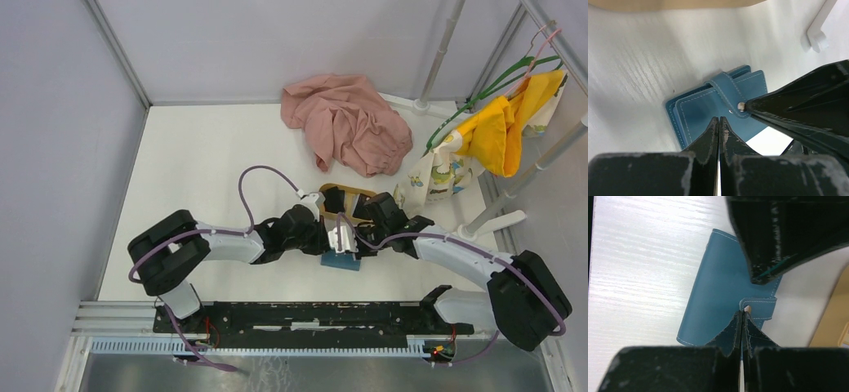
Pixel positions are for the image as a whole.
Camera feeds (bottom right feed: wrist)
How far past the fingertips, in the pointing direction, is the strap @ [760, 307], in centimeters? Just the number.

1.2

How far do the fingertips need to slide left or right to match up with the strap @ [760, 307], in centimeters?

right 1.7

Is the wallet @ [714, 290] inside 2 cm of the manipulator's finger tips?

no

What's the fingertip-to-target distance if the target is the tan oval tray @ [843, 306], in centimeters? Just the number.

10.3

